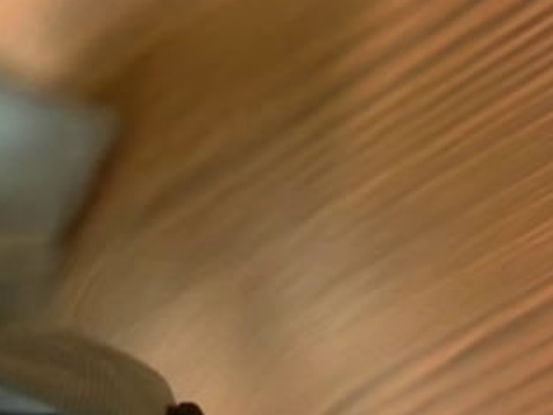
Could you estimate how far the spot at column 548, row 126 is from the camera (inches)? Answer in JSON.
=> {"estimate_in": 6.8}
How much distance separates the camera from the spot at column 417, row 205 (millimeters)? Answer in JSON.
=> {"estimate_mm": 172}
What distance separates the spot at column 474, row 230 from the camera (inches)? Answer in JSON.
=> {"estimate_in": 7.0}
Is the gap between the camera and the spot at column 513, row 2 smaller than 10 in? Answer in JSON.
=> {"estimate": true}
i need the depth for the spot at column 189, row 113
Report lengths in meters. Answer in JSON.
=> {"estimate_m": 0.147}
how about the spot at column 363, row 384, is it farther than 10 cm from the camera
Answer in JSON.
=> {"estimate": true}
